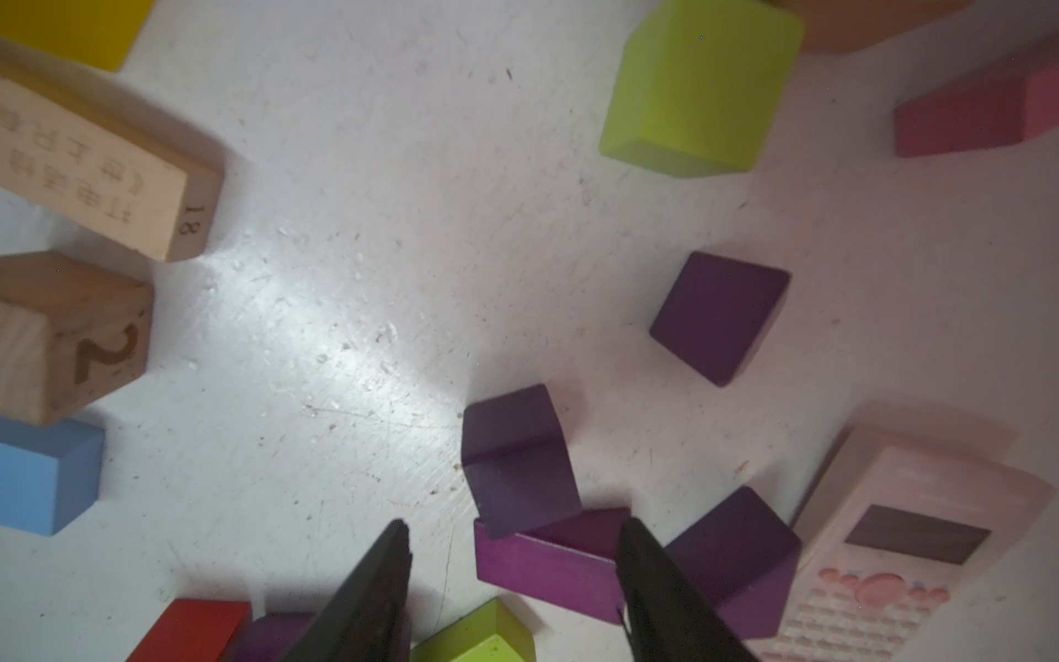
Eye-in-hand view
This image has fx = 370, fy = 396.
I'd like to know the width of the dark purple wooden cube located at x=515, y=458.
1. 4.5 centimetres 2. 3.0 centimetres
2.
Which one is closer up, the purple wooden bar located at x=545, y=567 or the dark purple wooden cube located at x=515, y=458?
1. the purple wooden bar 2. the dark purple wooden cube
2.
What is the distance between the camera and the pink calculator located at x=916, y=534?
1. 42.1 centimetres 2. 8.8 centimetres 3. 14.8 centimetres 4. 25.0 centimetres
3.
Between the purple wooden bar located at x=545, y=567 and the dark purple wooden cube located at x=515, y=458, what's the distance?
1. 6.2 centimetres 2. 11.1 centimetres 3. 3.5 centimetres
1.
